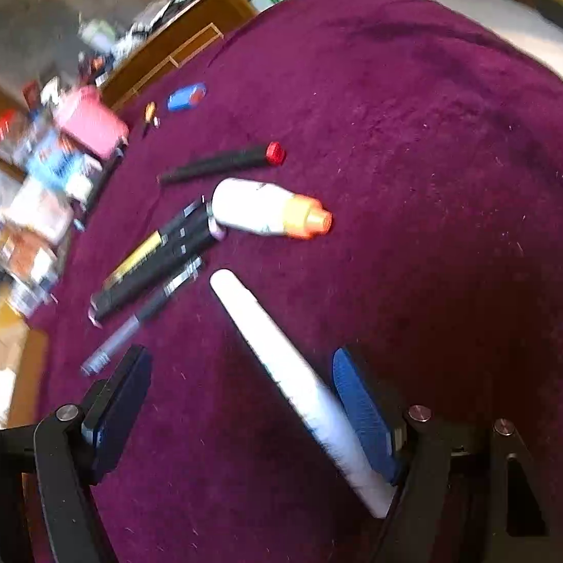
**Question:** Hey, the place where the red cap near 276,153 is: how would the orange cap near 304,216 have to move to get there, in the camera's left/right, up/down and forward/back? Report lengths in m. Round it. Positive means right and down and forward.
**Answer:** [-0.01, -0.05, 0.05]

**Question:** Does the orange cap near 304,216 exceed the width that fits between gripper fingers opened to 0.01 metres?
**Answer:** Yes

